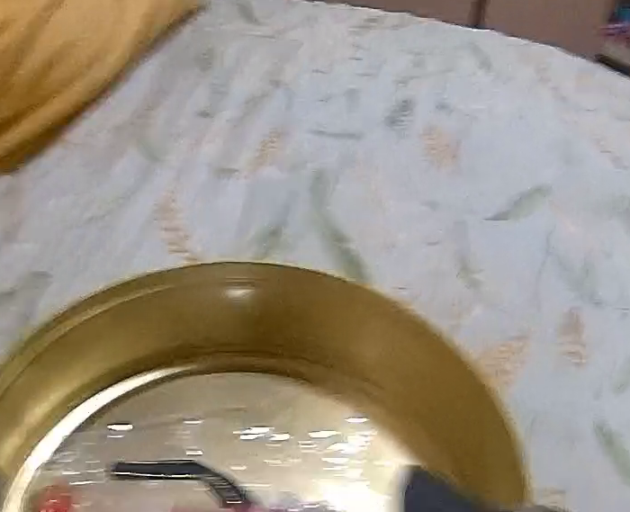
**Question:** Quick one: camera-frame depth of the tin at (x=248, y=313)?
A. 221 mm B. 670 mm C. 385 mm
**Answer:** C

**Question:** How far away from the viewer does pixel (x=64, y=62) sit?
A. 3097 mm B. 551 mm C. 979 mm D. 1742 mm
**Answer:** B

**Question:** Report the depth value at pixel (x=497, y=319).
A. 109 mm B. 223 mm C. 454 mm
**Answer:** C

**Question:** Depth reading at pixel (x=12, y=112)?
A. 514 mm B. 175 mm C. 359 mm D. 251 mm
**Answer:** A

